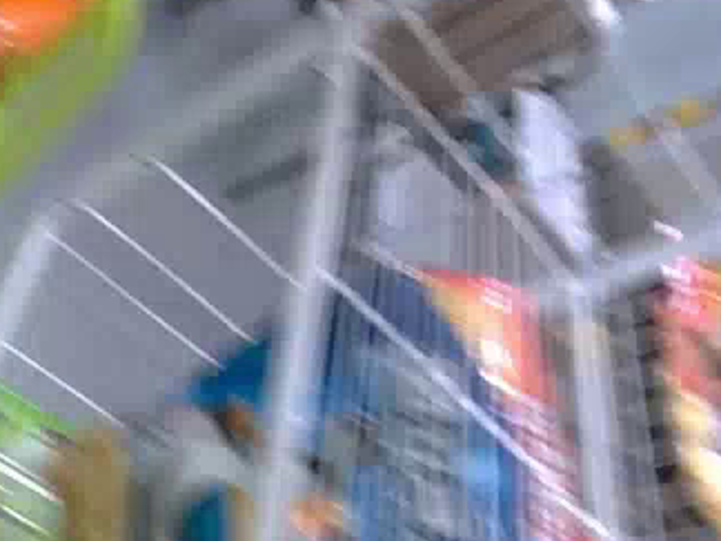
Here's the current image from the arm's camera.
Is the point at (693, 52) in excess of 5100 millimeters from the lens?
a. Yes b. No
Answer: b
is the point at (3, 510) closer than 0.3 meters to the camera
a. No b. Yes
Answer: a
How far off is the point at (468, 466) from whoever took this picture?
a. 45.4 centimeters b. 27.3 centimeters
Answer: a
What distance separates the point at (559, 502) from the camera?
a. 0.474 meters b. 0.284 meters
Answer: a
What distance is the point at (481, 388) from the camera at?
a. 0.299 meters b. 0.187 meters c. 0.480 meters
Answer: c
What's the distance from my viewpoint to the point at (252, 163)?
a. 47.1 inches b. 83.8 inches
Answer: b
